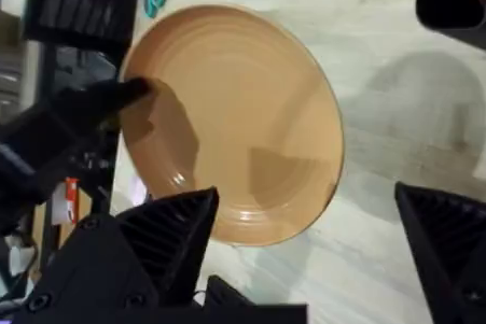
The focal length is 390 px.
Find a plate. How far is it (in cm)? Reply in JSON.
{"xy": [233, 130], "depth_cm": 29.6}
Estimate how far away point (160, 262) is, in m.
0.141
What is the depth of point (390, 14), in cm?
43.8
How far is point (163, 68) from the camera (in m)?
0.286
